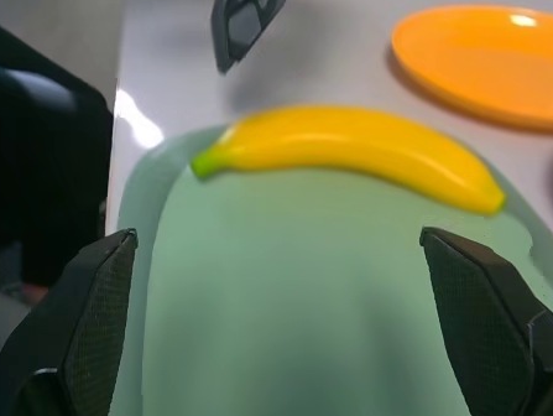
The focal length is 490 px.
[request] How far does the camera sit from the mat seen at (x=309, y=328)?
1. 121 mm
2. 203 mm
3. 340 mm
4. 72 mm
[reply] 2
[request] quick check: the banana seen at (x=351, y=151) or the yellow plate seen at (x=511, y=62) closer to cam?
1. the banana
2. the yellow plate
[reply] 1
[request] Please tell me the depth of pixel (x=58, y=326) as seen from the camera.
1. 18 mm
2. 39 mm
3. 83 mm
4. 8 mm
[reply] 3
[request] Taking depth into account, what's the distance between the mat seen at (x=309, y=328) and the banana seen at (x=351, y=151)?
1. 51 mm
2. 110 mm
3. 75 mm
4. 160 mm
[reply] 2
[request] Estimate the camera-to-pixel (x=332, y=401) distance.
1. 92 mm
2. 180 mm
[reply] 2
